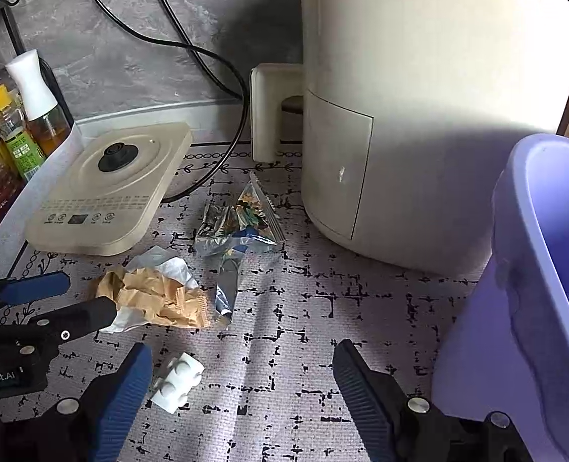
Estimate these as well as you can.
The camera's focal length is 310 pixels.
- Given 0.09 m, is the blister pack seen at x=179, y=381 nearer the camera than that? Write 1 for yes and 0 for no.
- 0
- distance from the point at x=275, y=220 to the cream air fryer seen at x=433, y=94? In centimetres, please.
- 15.3 cm
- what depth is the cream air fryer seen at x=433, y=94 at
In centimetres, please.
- 14.7 cm
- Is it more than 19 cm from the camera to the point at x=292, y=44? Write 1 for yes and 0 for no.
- 1
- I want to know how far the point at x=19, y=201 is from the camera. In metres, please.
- 0.299 m
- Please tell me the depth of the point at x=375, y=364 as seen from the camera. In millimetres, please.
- 206 mm
